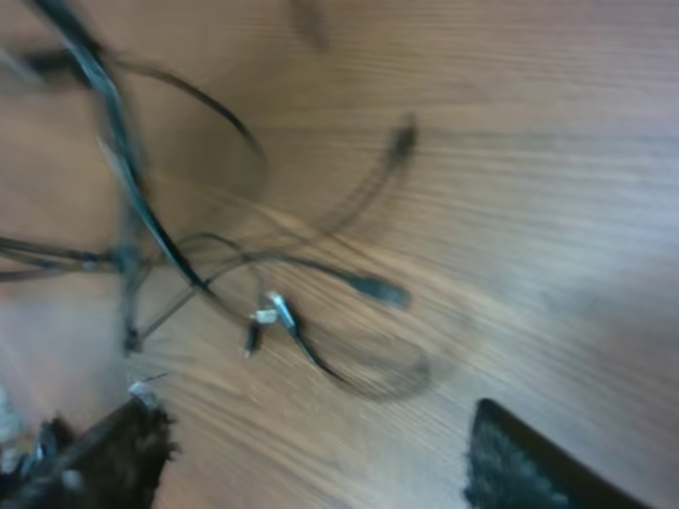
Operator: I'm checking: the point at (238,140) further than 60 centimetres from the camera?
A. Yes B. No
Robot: B
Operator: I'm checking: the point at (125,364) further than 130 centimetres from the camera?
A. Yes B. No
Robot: B
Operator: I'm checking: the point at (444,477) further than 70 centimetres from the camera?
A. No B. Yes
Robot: A
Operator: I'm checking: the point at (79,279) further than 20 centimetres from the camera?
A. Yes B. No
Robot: A
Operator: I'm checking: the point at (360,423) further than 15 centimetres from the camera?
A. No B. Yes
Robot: B
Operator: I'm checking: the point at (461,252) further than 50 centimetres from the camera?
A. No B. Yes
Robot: A
